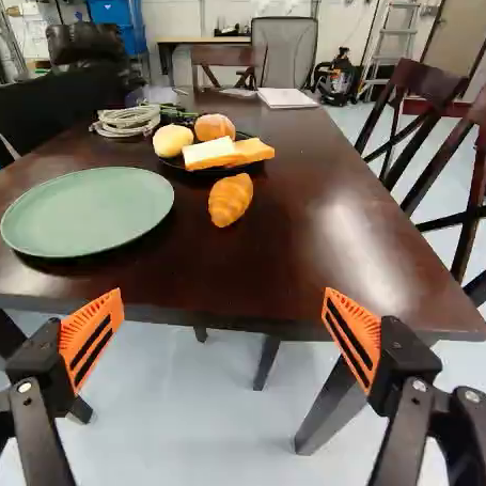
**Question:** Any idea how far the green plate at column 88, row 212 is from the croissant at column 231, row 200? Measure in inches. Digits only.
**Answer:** 9.3

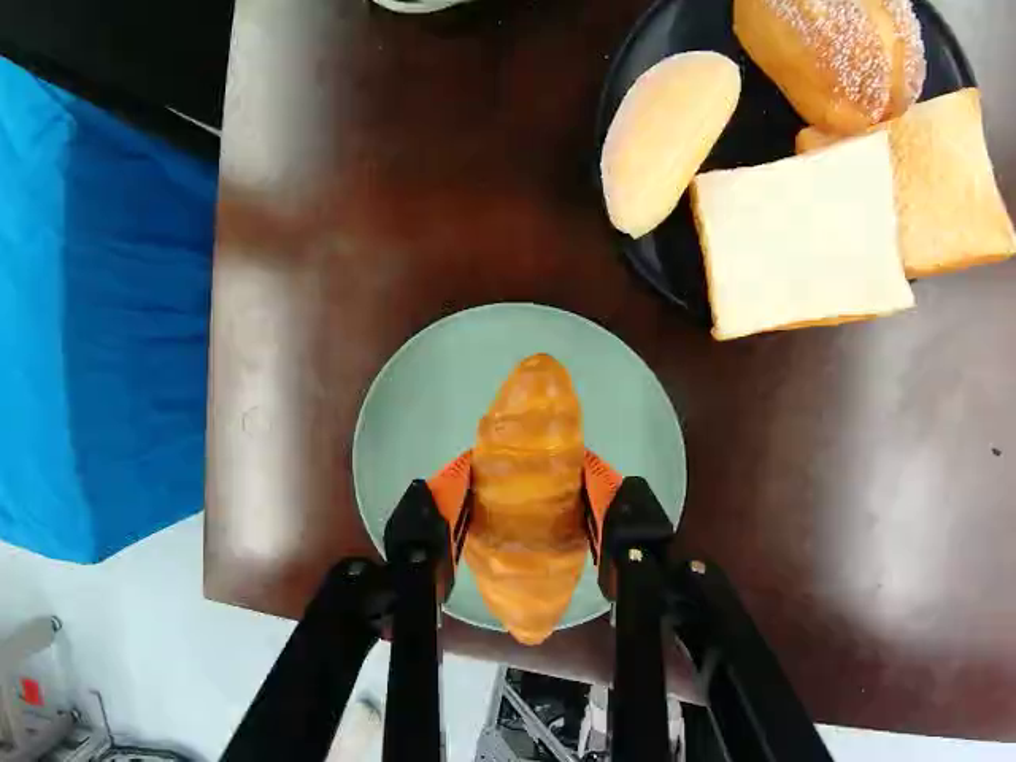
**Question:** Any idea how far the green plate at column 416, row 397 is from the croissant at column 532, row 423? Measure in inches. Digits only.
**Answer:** 6.7

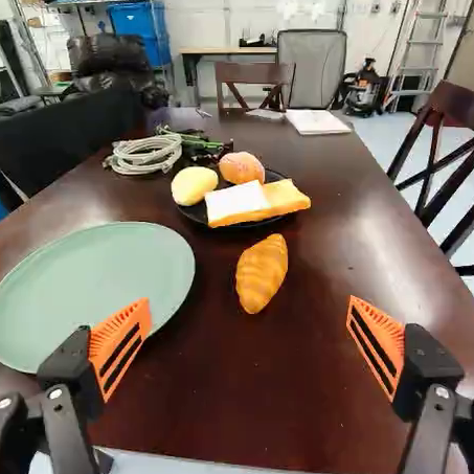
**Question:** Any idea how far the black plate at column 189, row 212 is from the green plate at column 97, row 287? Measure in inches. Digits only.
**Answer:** 8.0

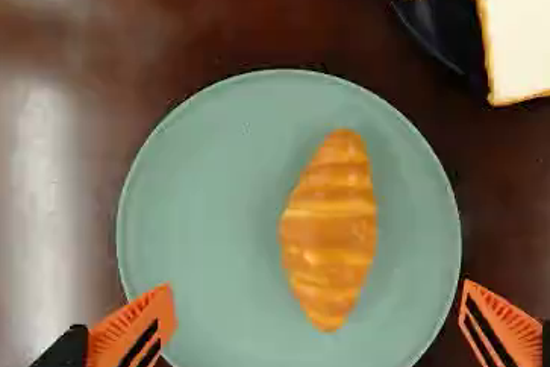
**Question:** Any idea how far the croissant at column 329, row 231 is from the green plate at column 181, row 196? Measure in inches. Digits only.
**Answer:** 5.0

